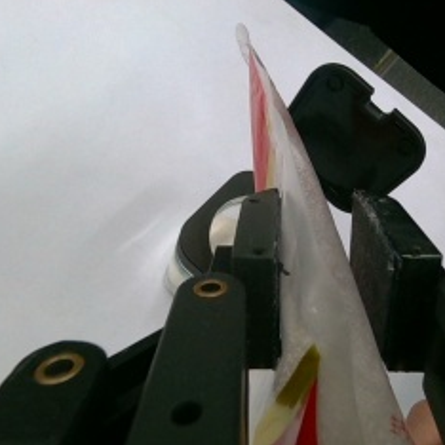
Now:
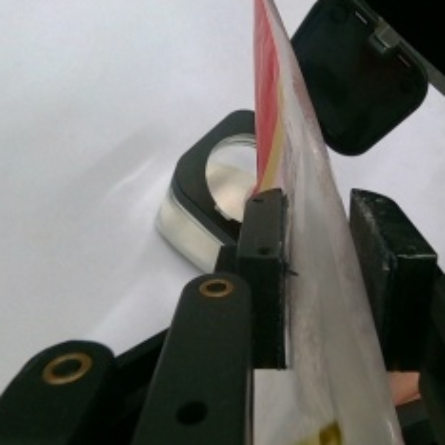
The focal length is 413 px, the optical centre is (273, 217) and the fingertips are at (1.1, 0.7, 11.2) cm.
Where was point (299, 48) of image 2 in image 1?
[298, 113]
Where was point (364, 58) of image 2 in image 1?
[361, 122]
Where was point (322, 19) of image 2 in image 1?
[319, 88]
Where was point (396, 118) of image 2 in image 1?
[397, 179]
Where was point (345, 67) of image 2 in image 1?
[344, 129]
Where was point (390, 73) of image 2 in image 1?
[389, 137]
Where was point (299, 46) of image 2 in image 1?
[298, 111]
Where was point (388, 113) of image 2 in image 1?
[391, 172]
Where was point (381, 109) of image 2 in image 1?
[384, 166]
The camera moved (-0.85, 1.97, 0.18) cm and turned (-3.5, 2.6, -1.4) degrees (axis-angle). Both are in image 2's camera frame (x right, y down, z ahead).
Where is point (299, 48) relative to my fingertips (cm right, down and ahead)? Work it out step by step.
Match in image 1: (298, 113)
Lens distortion: small
Corrected for the turn = (298, 113) rotated by (3.5, -2.6, 1.4) degrees = (282, 86)
Shift in y = 86 - 48 = 38 px
Pixels from centre = 86 - 217 = -131 px
Depth = (focal length * move down - pixels from centre * move ahead) / shift = (413 * 1.97 - (-131) * 0.18) / 38 = (813.61 - (-23.58)) / 38 = 837.19 / 38 = 22.0 cm
Right of the camera = (x - centre x) * depth / focal length = (299 - 273) * 22.0 / 413 = 1.4 cm
Down from the camera = (y - centre y) * depth / focal length = (48 - 217) * 22.0 / 413 = -9.0 cm
Offset = (right, down, depth) - fingertips = (1.4, -9.0, 22.0) - (1.1, 0.7, 11.2) = (0.3, -9.7, 10.8) cm
Between the fingers? no
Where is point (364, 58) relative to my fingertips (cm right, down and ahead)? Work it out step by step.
Match in image 1: (361, 122)
Lens distortion: small
Corrected for the turn = (361, 122) rotated by (3.5, -2.6, 1.4) degrees = (345, 98)
Shift in y = 98 - 58 = 40 px
Pixels from centre = 98 - 217 = -119 px
Depth = (focal length * move down - pixels from centre * move ahead) / shift = (413 * 1.97 - (-119) * 0.18) / 40 = (813.61 - (-21.42)) / 40 = 835.03 / 40 = 20.9 cm
Right of the camera = (x - centre x) * depth / focal length = (364 - 273) * 20.9 / 413 = 4.6 cm
Down from the camera = (y - centre y) * depth / focal length = (58 - 217) * 20.9 / 413 = -8.0 cm
Offset = (right, down, depth) - fingertips = (4.6, -8.0, 20.9) - (1.1, 0.7, 11.2) = (3.5, -8.7, 9.7) cm
Between the fingers? no
